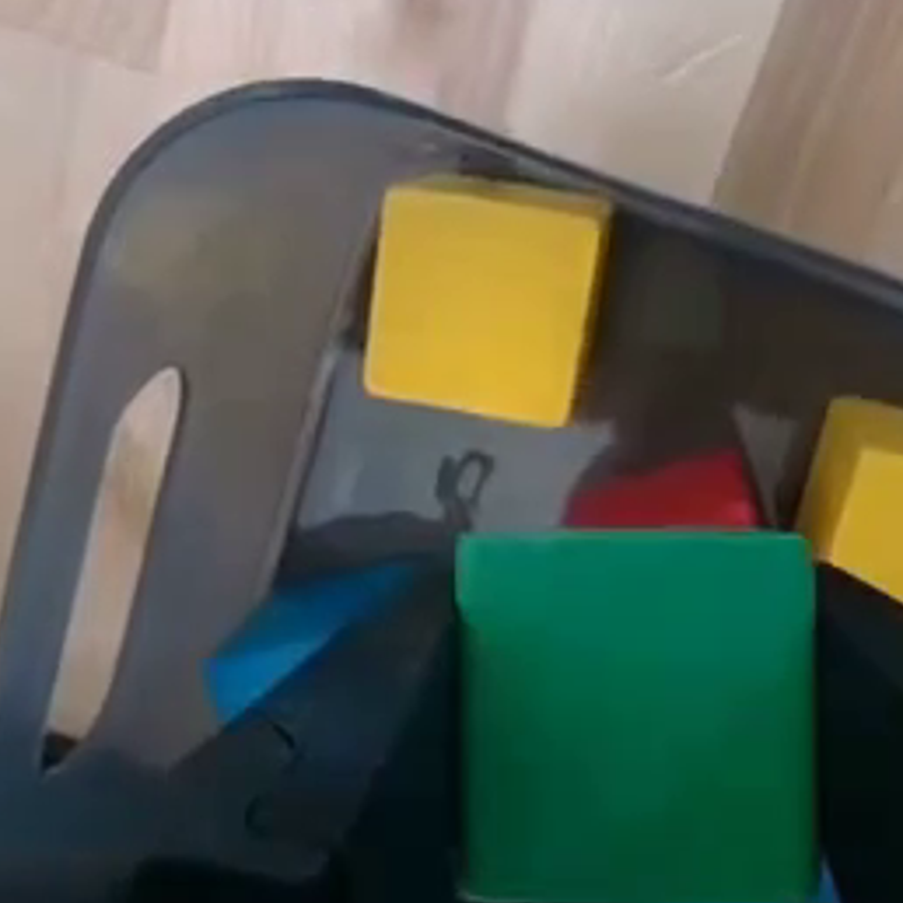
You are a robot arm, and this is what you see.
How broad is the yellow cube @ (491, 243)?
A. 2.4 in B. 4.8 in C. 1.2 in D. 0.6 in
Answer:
C
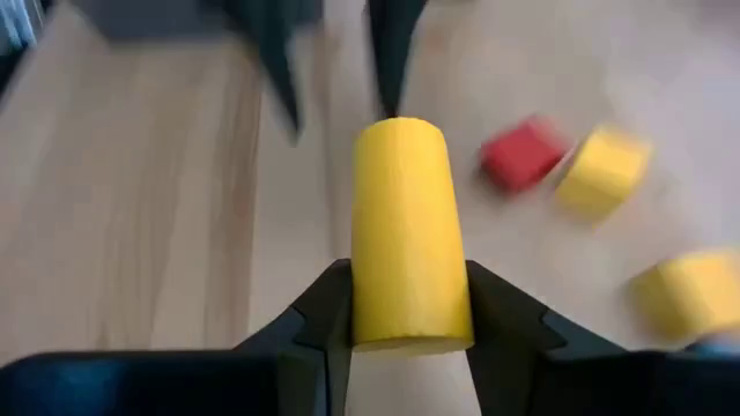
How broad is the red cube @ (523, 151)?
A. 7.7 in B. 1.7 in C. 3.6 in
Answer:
B
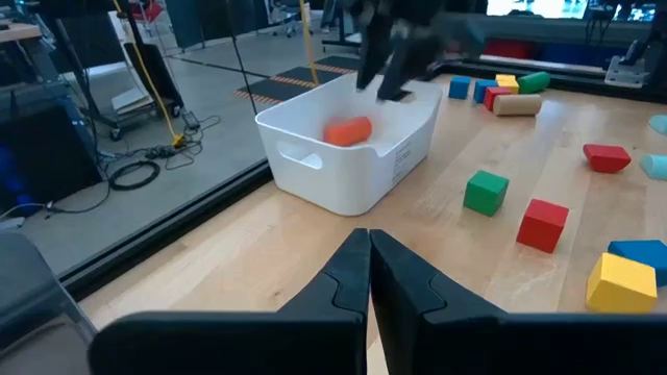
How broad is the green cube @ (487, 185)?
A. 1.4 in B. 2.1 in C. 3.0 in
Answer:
A
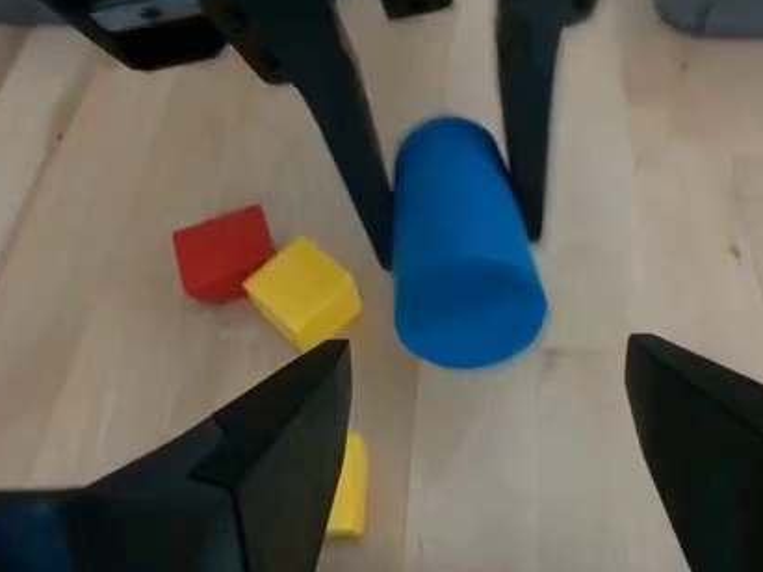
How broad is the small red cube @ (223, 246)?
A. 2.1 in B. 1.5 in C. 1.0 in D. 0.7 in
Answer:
B
